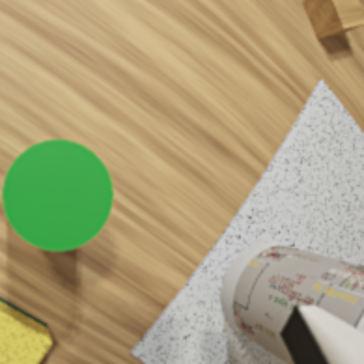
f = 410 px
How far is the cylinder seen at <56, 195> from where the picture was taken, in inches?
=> 4.6 in
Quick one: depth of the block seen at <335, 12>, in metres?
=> 0.240 m
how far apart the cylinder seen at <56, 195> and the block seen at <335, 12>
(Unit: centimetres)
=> 21.9 cm
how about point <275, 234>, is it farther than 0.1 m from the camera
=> yep
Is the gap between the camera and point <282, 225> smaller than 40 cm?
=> yep
